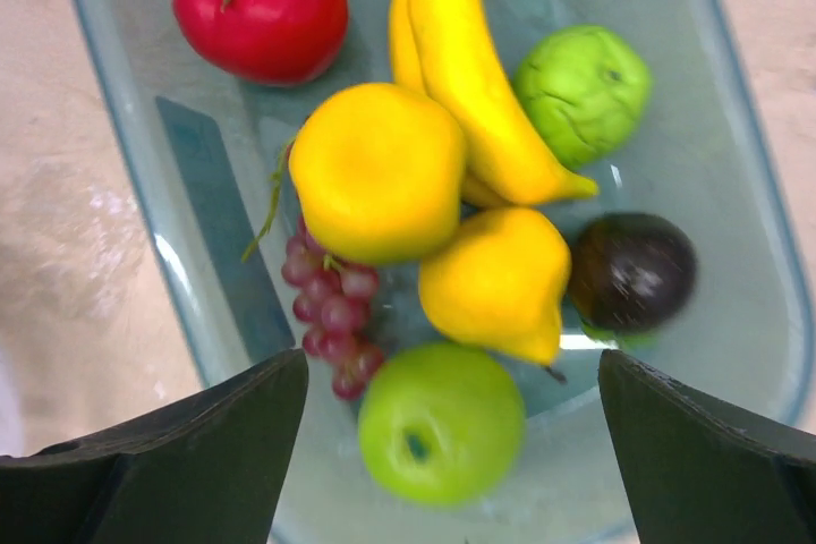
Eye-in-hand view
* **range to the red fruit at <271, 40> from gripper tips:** 6.9 in.
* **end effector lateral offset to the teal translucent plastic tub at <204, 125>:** 4.7 in left.
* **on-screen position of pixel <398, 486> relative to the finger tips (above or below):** Below.
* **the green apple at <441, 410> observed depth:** 8.3 in.
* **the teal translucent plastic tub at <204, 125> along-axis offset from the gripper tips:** 5.2 in.
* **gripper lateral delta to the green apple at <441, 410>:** 0.2 in left.
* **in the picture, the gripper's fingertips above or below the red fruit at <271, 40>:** Below.
